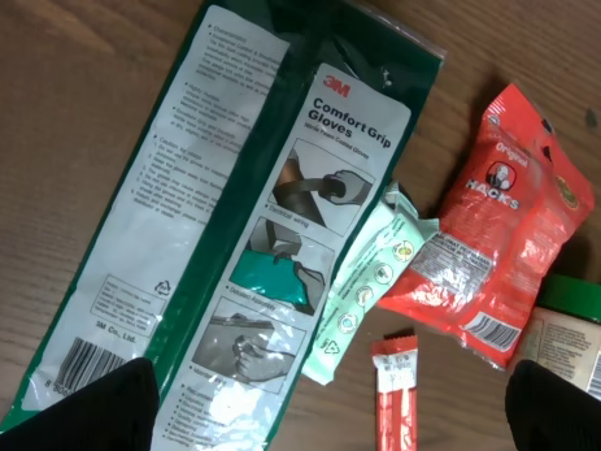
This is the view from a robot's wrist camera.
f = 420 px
Input: Quick one: fingertip distance to the red packet at (393, 351)?
(1) 29.7 cm
(2) 20.1 cm
Output: (2)
Input: Lateral offset, tool tip to the green-and-white packet at (393, 234)?
(1) left: 4.0 cm
(2) right: 4.0 cm
Output: (2)
Input: how much further does the gripper need to advance to be level with the green-and-white packet at (393, 234)
(1) 29.8 cm
(2) 15.9 cm
Output: (2)
